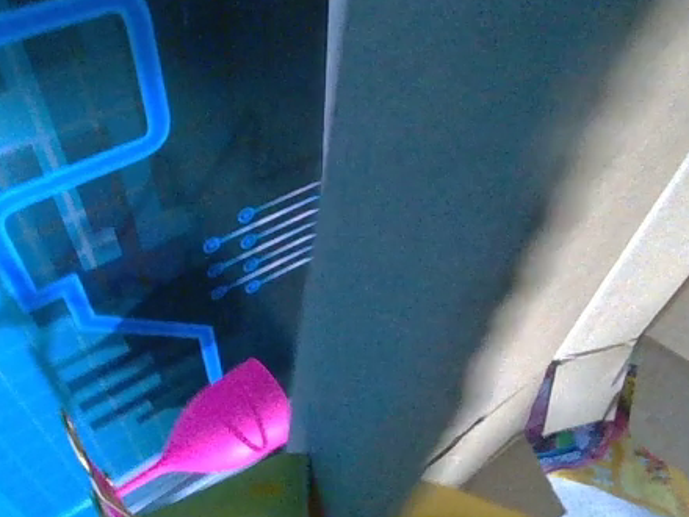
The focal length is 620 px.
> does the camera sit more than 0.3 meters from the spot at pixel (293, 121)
Yes.
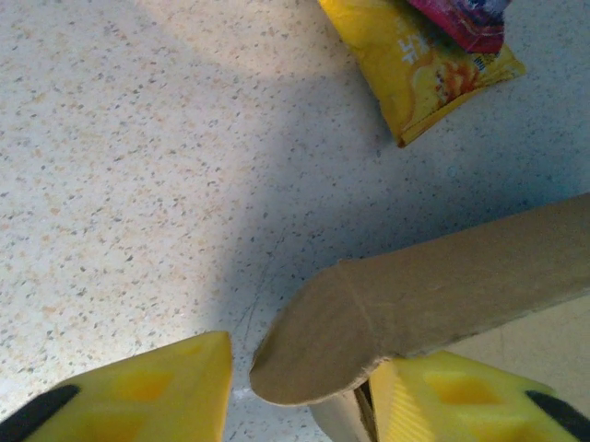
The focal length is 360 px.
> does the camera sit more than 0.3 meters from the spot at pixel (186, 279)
No.
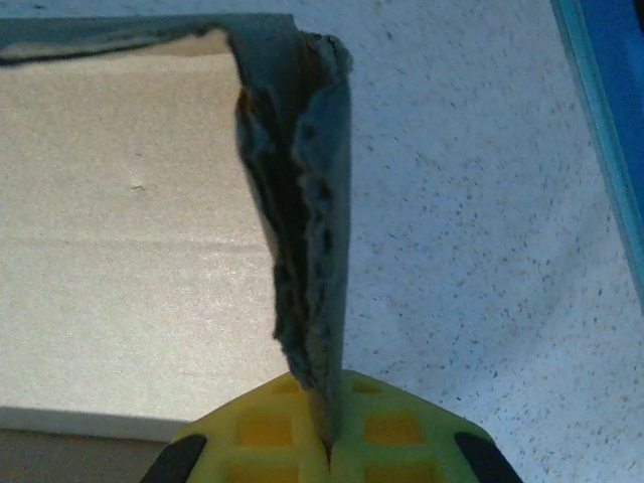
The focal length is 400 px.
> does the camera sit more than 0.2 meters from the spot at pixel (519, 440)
Yes.
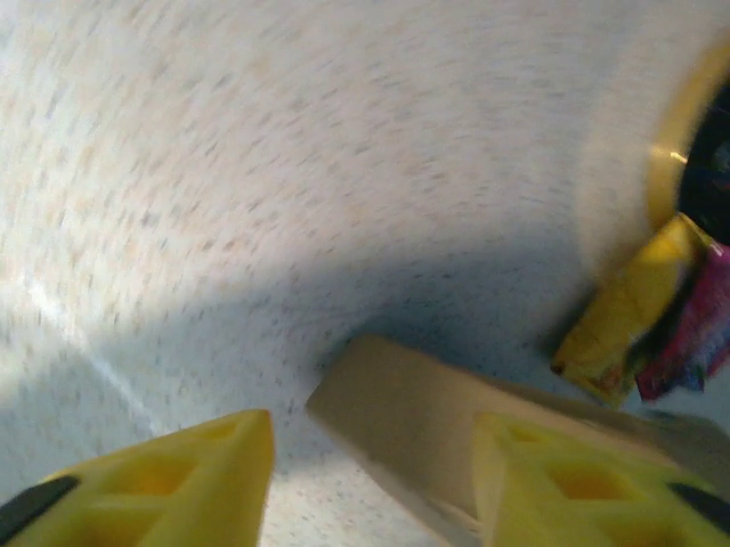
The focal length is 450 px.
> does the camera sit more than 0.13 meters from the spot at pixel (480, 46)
Yes.
